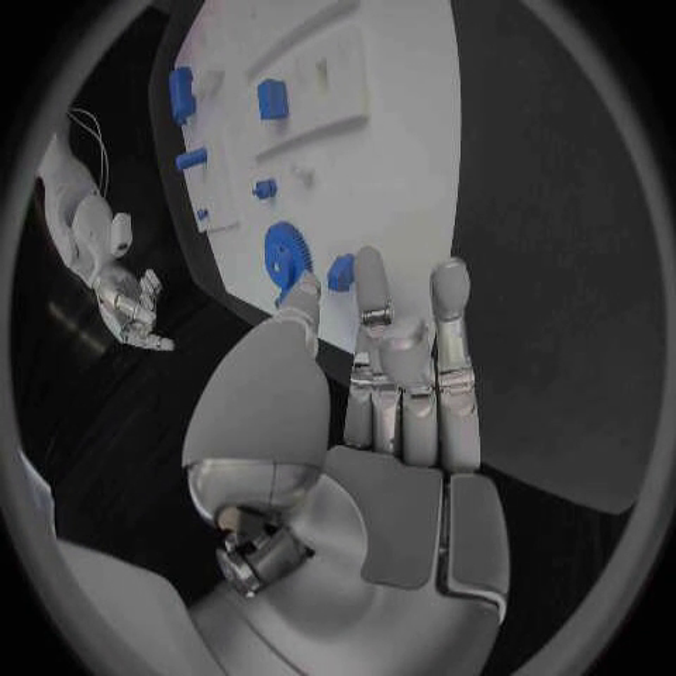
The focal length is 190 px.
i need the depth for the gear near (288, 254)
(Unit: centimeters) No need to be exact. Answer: approximately 17cm
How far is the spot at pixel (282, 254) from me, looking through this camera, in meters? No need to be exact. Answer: approximately 0.17m
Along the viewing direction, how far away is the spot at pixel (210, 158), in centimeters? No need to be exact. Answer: approximately 16cm
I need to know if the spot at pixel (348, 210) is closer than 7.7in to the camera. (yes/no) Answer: yes
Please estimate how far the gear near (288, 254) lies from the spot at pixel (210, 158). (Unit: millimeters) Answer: approximately 157mm
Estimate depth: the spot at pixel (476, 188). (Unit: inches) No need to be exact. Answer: approximately 3in
